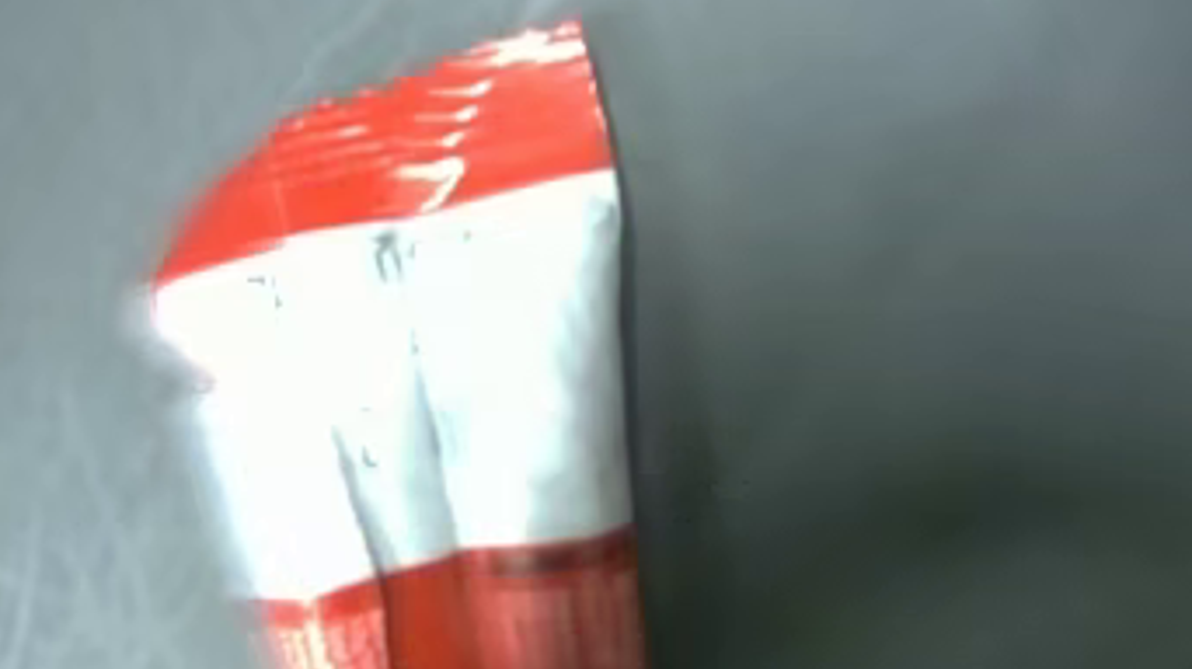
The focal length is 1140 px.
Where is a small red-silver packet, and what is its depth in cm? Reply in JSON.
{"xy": [392, 270], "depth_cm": 8.1}
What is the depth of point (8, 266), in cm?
8.7
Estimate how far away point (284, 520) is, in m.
0.085
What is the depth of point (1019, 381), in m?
0.086
